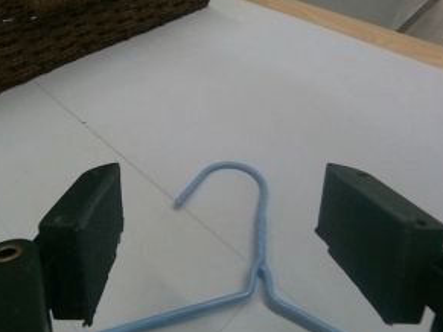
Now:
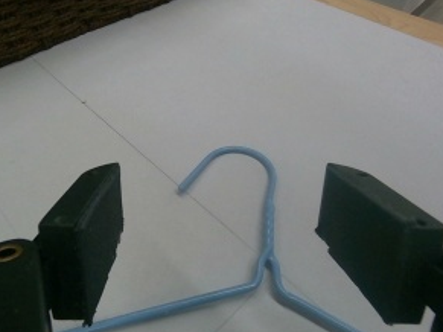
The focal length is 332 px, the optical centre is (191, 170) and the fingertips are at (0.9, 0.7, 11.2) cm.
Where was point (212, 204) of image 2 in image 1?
[207, 218]
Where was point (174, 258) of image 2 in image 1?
[170, 270]
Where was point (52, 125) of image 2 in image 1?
[54, 145]
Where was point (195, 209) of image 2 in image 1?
[191, 223]
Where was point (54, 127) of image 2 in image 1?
[55, 146]
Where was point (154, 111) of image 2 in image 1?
[151, 130]
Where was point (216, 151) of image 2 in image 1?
[211, 166]
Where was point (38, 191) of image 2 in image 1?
[41, 207]
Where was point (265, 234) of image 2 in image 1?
[257, 245]
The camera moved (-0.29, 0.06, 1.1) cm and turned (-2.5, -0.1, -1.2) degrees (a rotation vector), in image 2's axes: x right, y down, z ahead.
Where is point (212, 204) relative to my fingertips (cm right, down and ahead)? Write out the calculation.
Same point in image 1: (207, 218)
Lens distortion: small
Without the rotation = (207, 218) rotated by (2.5, 0.1, 1.2) degrees = (207, 204)
Parallax in x = 207 - 212 = -5 px, too small to triangulate
Depth ≈ 20.3 cm
Right of the camera = (x - centre x) × depth / focal length = (212 - 191) × 20.3 / 332 = 1.3 cm
Down from the camera = (y - centre y) × depth / focal length = (204 - 170) × 20.3 / 332 = 2.1 cm
From the fingertips = (right, down, depth) - fingertips = (1.3, 2.1, 20.3) - (0.9, 0.7, 11.2) = (0.4, 1.4, 9.1) cm
Would the fingertips close on that exact spot? no
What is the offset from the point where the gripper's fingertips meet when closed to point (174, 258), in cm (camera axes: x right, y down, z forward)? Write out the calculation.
Same point in image 1: (170, 270)
Lens distortion: small
Without the rotation = (170, 270) rotated by (2.5, 0.1, 1.2) degrees = (169, 254)
Parallax in x = 169 - 174 = -5 px, too small to triangulate
Depth ≈ 18.1 cm
Right of the camera = (x - centre x) × depth / focal length = (174 - 191) × 18.1 / 332 = -0.9 cm
Down from the camera = (y - centre y) × depth / focal length = (258 - 170) × 18.1 / 332 = 4.8 cm
From the fingertips = (right, down, depth) - fingertips = (-0.9, 4.8, 18.1) - (0.9, 0.7, 11.2) = (-1.8, 4.1, 6.9) cm
Would the fingertips close on that exact spot? no
